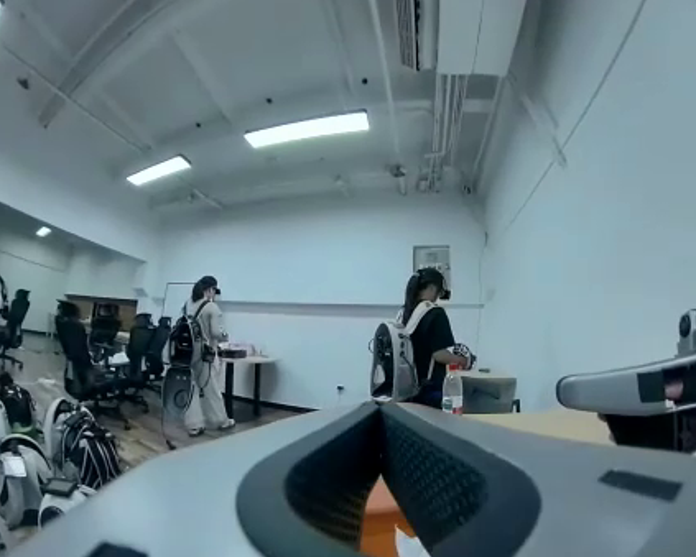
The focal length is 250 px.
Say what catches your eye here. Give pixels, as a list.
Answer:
- box (384,520)

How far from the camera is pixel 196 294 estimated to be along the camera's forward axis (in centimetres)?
237.9

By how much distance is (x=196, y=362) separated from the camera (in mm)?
2251

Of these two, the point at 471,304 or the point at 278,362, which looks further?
the point at 278,362

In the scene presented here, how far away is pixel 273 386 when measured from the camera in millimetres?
3302

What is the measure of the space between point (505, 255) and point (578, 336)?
1.333 metres

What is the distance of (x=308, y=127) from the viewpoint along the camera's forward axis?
2.095 meters

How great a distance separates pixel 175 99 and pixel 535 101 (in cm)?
367.8

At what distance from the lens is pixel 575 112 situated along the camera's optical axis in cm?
91.7

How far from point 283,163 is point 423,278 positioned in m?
2.846

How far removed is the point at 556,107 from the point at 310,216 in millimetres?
3170

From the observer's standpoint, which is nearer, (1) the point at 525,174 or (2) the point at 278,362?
(1) the point at 525,174

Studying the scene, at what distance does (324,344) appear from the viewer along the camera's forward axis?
3264mm

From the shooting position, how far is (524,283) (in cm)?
177.2

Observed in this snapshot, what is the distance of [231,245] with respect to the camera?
3.886 metres

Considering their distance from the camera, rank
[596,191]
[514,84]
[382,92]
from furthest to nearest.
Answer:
[382,92]
[514,84]
[596,191]

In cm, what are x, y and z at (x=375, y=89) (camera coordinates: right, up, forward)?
(24.1, 196.0, 220.9)

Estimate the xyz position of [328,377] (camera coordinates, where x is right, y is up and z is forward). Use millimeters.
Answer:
(-277, -1301, 3165)
